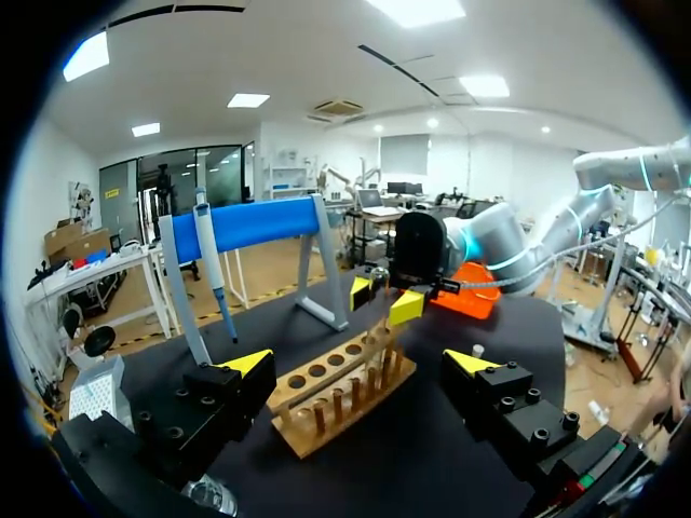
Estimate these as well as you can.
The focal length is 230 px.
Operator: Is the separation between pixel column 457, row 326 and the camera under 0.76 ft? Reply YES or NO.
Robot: NO
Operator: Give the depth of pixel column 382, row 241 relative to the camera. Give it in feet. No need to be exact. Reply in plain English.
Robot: Looks like 10 ft.
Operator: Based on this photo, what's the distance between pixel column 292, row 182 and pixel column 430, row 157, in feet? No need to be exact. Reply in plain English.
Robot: I get 11 ft.
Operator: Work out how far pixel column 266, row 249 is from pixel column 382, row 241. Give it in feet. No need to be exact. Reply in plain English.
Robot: Best guess: 7 ft.
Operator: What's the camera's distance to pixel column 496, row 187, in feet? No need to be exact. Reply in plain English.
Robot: The camera is 13 ft from pixel column 496, row 187.
